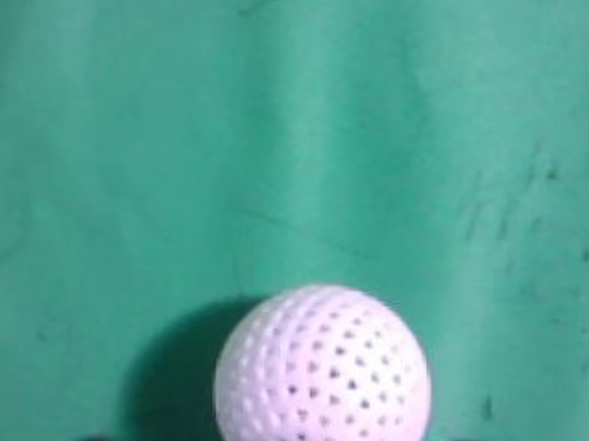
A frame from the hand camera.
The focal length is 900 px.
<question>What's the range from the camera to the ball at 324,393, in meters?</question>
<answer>~0.154m</answer>
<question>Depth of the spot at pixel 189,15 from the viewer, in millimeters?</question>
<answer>~193mm</answer>
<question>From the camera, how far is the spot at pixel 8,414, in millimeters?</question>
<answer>~197mm</answer>
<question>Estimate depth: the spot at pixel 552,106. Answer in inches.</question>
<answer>~7.5in</answer>
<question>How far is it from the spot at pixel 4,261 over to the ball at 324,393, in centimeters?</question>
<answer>~8.2cm</answer>
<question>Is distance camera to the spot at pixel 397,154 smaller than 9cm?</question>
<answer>no</answer>
